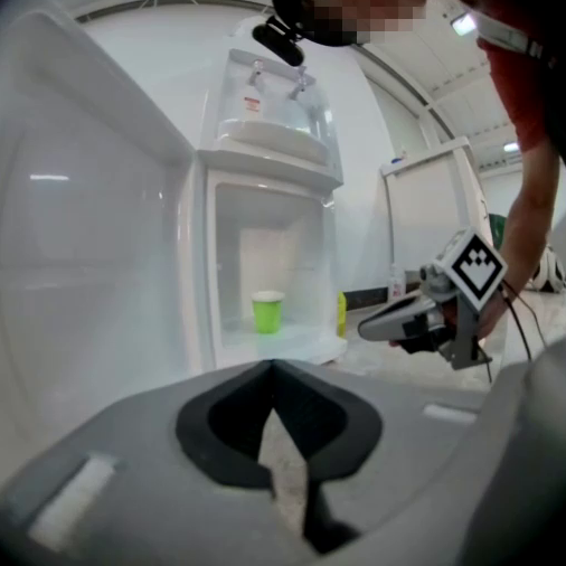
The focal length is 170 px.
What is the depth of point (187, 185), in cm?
20.9
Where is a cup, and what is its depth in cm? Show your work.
Pixel: (267, 312)
Opposite edges: (253, 313), (281, 313)
Size in the image = 281 - 253 = 28 px
Actual size ~ 5.6 cm
Depth = focal length * actual size / size in the image = 170 * 5.6 / 28 = 34.0 cm
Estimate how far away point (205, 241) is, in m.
0.250
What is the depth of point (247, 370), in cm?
9.0
